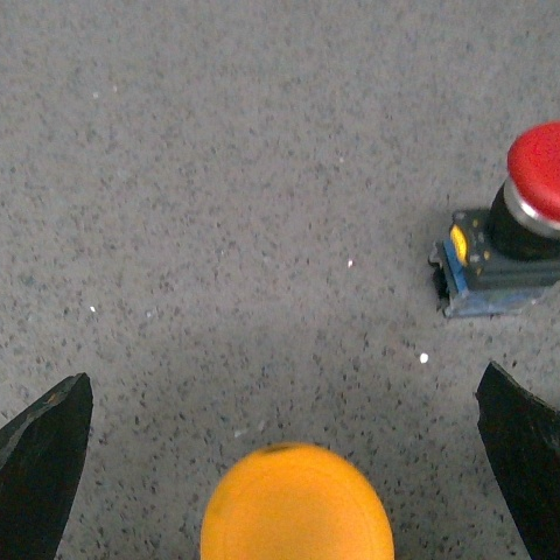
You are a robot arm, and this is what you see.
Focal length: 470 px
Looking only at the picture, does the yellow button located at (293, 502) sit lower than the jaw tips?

yes

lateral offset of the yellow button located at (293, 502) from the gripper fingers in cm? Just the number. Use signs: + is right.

0.2

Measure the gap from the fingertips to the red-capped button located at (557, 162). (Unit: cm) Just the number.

10.2

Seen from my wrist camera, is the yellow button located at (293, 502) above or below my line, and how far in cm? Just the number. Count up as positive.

-1.0

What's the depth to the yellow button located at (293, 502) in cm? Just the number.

8.7

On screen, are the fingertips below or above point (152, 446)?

above

